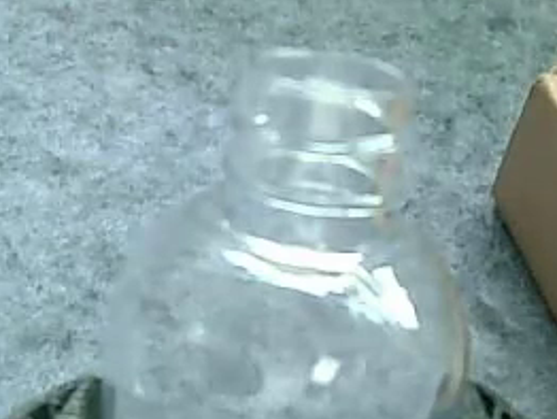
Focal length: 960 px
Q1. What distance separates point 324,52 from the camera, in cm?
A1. 25 centimetres.

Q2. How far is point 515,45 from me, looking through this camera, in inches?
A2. 10 inches.

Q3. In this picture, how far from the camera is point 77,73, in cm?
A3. 24 centimetres.

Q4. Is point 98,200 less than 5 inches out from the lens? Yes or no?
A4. No.

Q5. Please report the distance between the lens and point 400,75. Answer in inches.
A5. 10 inches.

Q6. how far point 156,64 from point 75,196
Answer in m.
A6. 0.05 metres.

